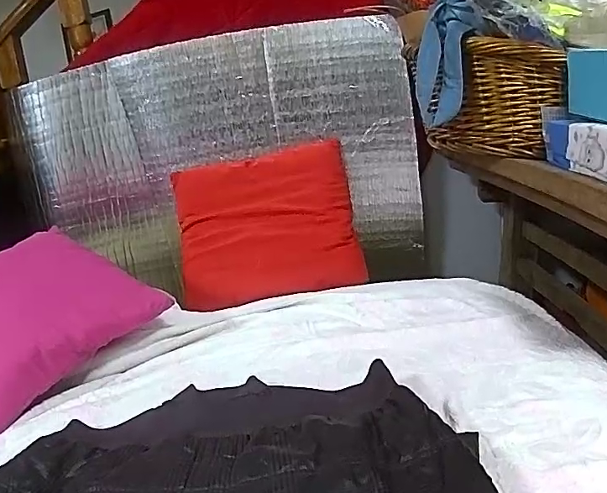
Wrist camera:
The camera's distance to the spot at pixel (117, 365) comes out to 2.7 ft.
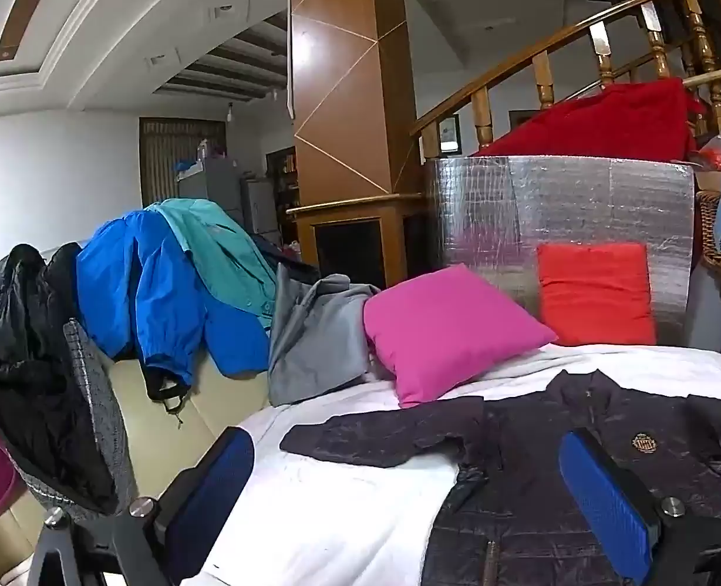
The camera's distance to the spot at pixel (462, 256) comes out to 4.3 ft.
